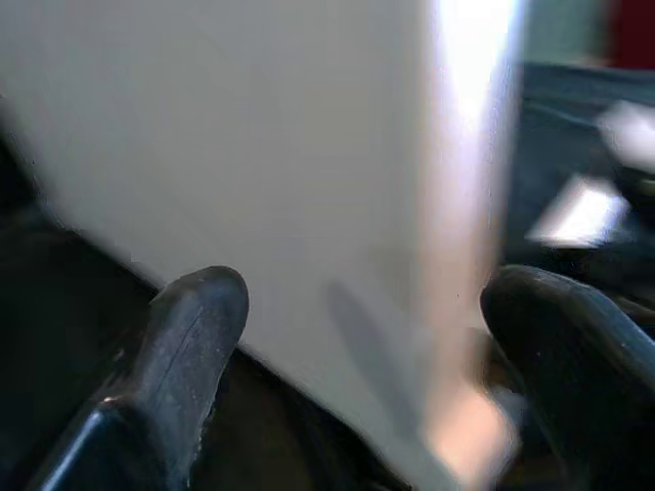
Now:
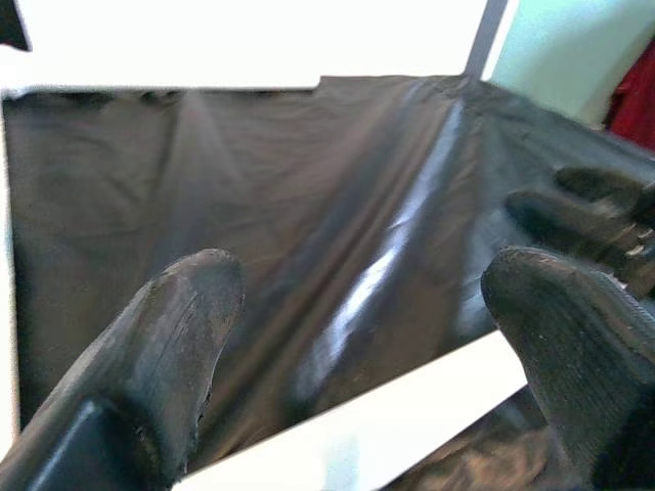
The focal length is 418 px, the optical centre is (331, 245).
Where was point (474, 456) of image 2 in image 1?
hidden
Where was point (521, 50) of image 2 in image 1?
out of view
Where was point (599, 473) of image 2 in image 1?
on the gripper
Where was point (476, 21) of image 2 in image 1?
out of view
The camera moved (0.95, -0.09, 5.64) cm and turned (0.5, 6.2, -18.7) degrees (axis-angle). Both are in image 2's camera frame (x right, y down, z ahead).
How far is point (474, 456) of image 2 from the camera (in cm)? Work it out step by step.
Match in image 1: hidden, so can't triangulate
Estimated depth: about 22.2 cm
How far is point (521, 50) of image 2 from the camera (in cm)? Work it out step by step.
Match in image 1: out of view, so can't triangulate
Estimated depth: about 86.1 cm
